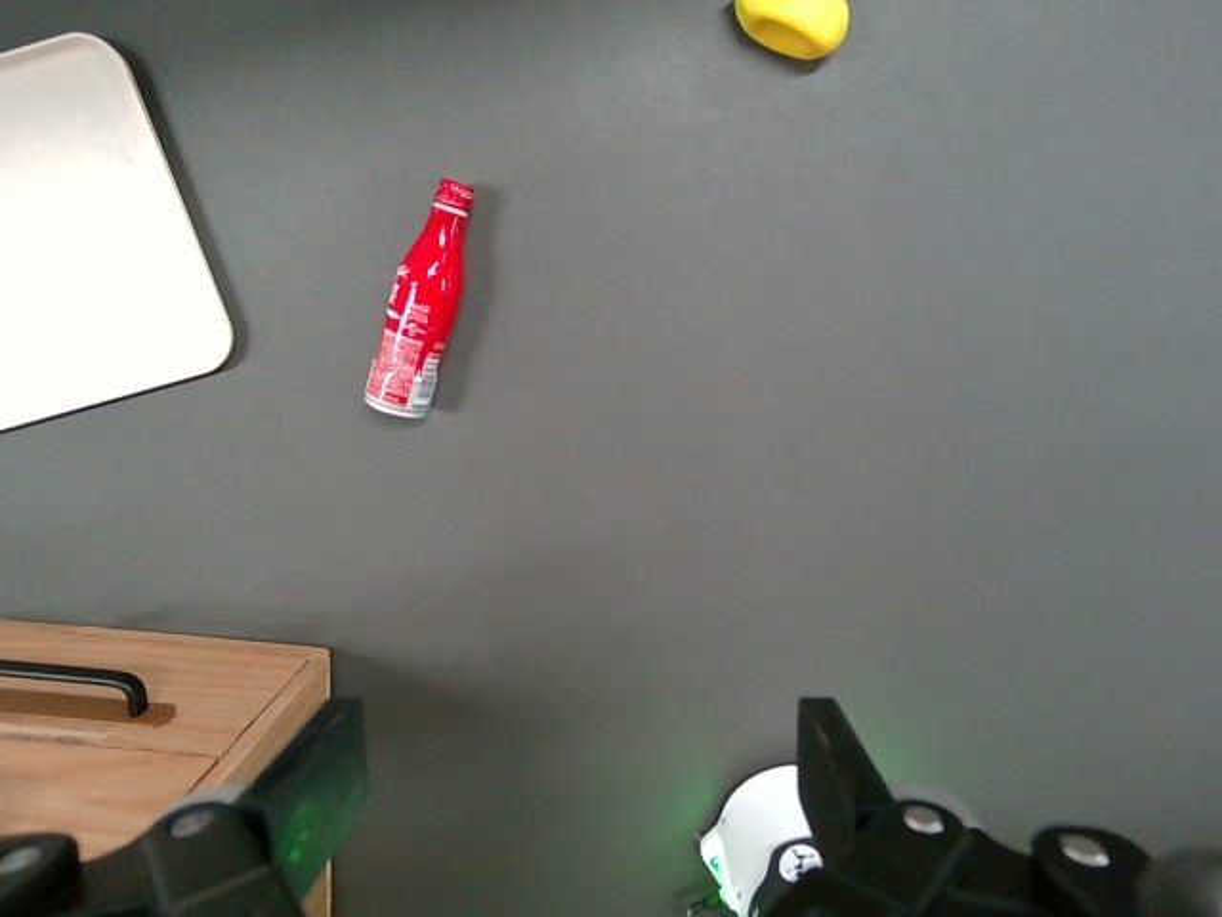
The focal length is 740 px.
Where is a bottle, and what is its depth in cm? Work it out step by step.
Position in the image: (426, 291)
Edges: (394, 413), (455, 180)
Span in the image = sqrt((455 - 394)^2 + (413 - 180)^2) = 241 px
Physical span ≈ 18.8 cm
Distance = focal length * physical span / span in the image = 740 * 18.8 / 241 = 57.7 cm
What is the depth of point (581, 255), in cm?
60.4
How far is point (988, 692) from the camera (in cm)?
68.3
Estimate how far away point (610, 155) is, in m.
0.581
